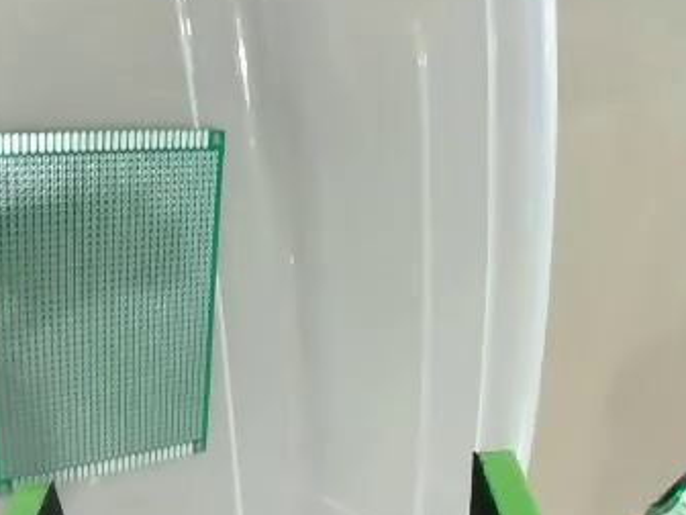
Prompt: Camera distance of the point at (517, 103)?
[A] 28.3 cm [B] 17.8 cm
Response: B

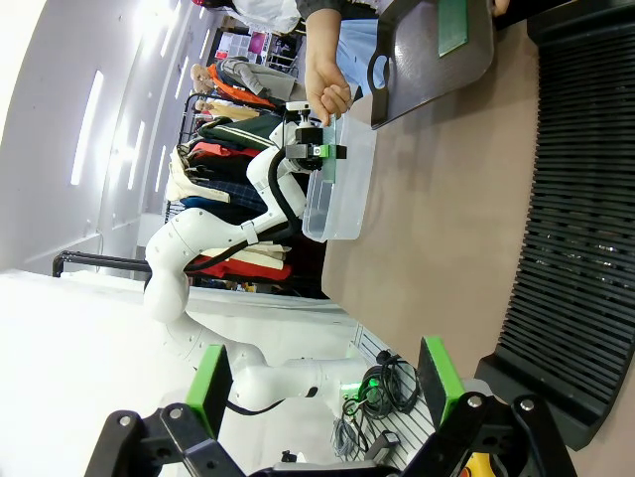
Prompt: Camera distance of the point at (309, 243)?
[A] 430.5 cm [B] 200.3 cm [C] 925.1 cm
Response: B

